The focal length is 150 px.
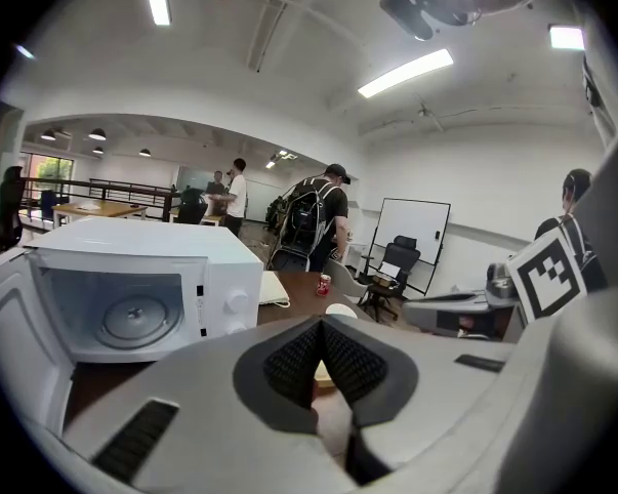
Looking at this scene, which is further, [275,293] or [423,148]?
[423,148]

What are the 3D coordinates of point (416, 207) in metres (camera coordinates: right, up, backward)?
(1.669, 0.602, -2.067)

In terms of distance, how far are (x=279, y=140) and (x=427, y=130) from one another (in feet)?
8.567

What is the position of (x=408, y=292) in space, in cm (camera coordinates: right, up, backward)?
(154.8, -72.8, -213.4)

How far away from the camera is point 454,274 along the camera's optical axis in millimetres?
1637

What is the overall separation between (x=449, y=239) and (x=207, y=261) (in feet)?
8.608

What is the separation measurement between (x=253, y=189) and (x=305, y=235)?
3811mm

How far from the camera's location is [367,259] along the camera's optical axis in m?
1.973

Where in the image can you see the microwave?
(131, 289)

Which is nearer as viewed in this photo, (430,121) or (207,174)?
(430,121)

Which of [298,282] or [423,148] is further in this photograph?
[423,148]

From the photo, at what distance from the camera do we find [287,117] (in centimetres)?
198.9

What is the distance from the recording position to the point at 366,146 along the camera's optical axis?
9.469 ft

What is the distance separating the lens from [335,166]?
1.152m

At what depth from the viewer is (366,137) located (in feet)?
9.200

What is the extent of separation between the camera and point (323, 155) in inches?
98.32

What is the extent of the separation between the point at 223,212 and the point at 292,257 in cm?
188.4

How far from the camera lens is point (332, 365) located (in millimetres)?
87
